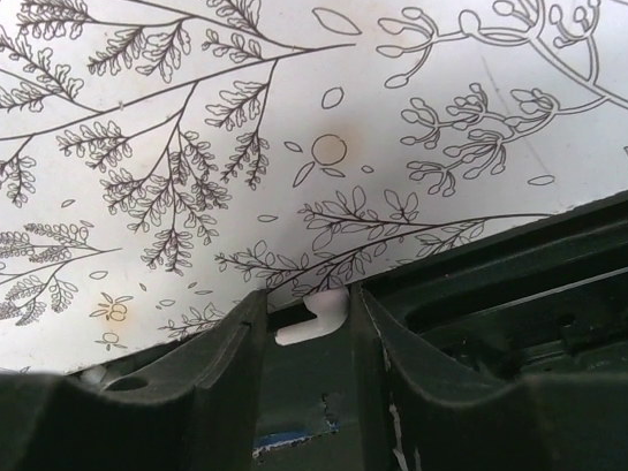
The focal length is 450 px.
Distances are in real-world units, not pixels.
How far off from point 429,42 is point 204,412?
90 mm

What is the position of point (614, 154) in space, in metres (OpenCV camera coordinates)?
(0.079, -0.021, 0.118)

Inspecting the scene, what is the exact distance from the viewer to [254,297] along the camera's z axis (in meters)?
0.134

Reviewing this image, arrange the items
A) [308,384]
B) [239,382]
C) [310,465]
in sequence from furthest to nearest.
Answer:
[310,465] > [308,384] > [239,382]

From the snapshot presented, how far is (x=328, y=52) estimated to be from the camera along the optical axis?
106 mm

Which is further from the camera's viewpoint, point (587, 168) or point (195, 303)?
point (195, 303)

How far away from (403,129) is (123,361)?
0.138 metres

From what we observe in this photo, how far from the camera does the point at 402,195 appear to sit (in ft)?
0.417

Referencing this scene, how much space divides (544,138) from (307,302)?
86mm

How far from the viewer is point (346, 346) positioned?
0.168 metres

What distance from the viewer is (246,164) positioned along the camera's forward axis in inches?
4.83

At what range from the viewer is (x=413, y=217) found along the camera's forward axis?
13.1cm

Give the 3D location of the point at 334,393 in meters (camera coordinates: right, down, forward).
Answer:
(0.008, 0.064, 0.183)

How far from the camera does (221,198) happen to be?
12.9cm

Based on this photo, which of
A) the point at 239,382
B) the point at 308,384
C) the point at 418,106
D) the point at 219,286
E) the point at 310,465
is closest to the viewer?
the point at 239,382

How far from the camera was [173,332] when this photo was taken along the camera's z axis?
162 millimetres

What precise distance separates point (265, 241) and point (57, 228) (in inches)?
2.50

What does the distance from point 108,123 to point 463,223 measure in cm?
10.1

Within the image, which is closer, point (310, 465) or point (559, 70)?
point (559, 70)

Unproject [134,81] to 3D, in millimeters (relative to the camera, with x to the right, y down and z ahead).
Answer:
(-44, -38, 110)

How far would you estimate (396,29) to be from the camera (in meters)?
0.102

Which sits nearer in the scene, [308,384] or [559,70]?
[559,70]

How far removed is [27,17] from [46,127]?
0.026 m
